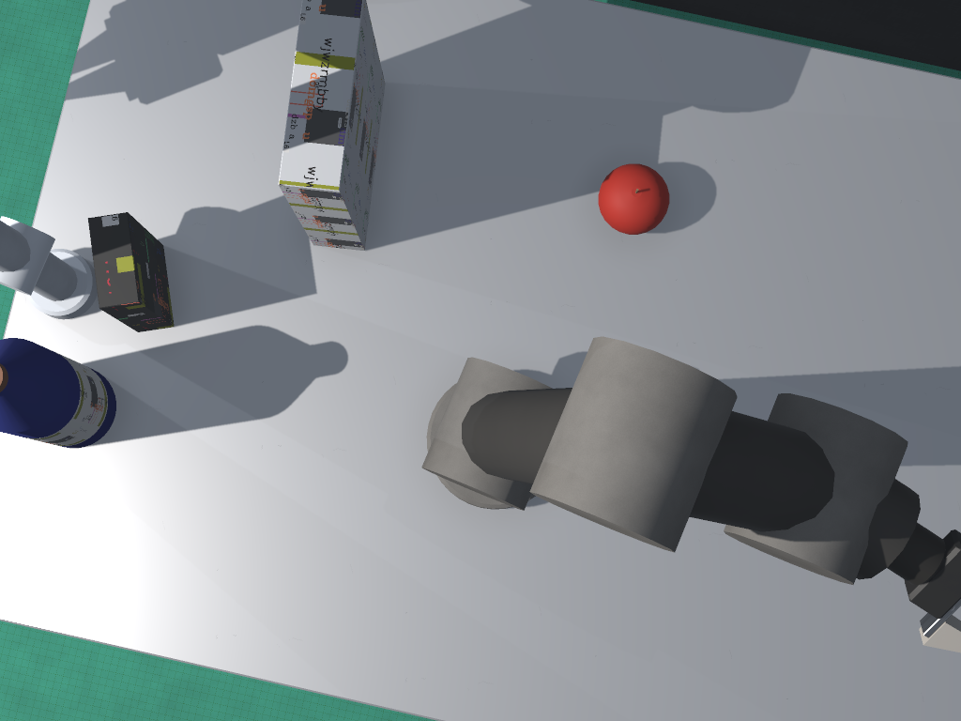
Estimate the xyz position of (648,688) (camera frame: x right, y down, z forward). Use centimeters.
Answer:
(17.4, 34.1, 171.3)

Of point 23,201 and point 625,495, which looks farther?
point 23,201

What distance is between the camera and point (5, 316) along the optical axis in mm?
2686

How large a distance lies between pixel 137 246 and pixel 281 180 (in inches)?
8.65

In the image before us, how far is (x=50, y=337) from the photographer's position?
5.773 feet

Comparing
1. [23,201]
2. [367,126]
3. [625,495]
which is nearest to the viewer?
[625,495]

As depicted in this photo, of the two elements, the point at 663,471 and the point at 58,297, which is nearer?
the point at 663,471

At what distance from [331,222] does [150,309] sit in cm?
20.1

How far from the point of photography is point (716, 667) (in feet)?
5.628

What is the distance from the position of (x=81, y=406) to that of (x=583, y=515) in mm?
632

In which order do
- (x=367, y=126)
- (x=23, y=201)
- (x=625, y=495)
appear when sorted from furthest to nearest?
(x=23, y=201)
(x=367, y=126)
(x=625, y=495)

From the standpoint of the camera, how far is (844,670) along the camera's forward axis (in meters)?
1.714

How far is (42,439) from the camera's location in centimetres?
161.2

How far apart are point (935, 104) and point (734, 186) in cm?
23.6

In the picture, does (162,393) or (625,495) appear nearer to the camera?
(625,495)

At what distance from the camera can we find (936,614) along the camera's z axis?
4.356ft

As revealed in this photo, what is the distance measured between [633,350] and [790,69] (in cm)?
77.0

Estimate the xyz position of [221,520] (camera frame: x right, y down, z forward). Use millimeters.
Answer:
(-272, 168, 1736)

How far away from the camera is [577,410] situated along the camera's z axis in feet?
3.725

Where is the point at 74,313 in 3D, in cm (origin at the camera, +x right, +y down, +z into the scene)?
(-42.7, -5.0, 173.7)

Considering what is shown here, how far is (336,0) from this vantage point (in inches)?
58.79

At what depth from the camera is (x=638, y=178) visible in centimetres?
170.7

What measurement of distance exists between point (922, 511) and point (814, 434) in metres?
0.525
